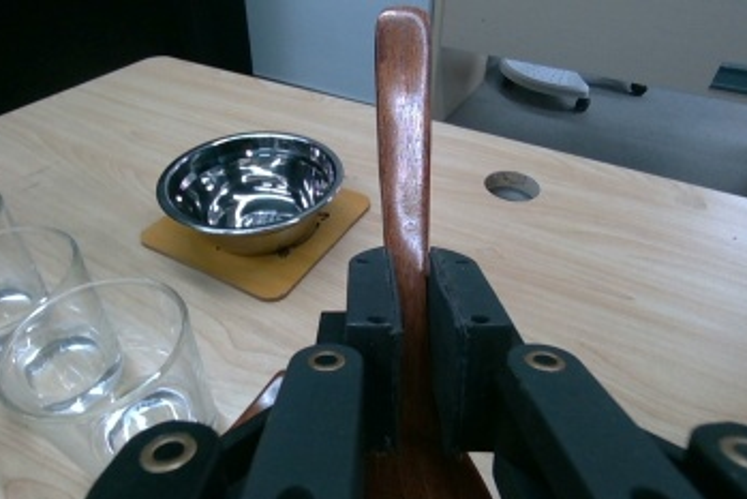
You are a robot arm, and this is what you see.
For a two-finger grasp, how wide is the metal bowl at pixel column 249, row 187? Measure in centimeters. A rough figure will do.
13 centimetres
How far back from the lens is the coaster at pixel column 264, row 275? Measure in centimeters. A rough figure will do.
33 centimetres
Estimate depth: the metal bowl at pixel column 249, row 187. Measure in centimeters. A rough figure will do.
39 centimetres
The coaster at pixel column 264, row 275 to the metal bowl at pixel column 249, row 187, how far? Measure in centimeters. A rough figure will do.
9 centimetres
